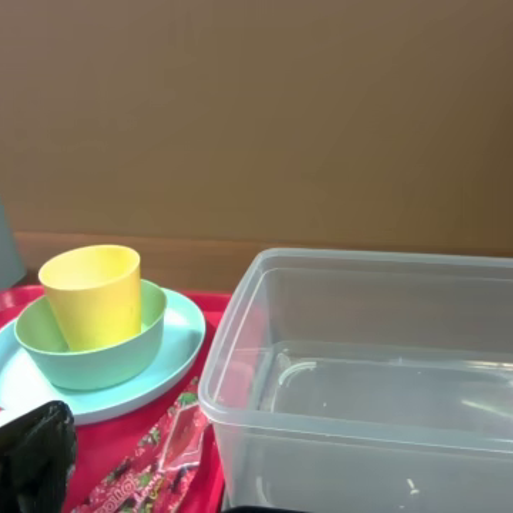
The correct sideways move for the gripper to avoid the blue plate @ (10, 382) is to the right.
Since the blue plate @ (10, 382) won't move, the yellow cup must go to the left in the image to meet it.
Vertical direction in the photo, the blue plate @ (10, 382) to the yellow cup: up.
